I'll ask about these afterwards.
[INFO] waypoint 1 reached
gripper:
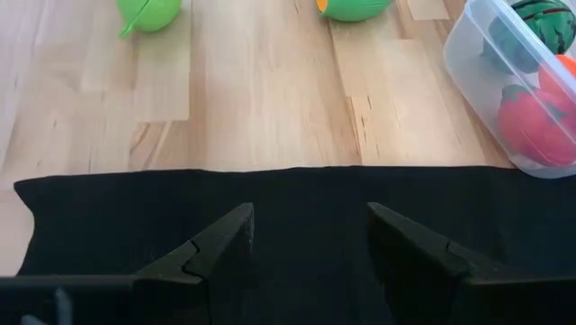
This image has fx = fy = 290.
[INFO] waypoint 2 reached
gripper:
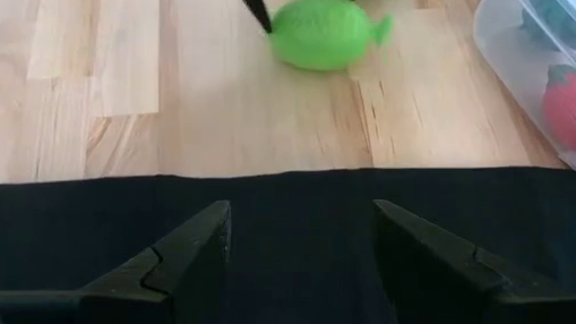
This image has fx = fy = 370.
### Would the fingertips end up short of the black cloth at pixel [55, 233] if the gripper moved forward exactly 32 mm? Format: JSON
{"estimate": true}

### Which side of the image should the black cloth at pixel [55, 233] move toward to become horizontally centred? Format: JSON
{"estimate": "right"}

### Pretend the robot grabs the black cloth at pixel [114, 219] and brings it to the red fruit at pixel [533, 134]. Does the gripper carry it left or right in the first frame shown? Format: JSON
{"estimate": "right"}

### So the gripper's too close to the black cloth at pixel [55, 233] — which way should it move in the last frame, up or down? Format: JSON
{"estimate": "up"}

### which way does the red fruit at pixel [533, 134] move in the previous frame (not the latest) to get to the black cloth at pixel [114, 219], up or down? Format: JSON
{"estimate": "down"}

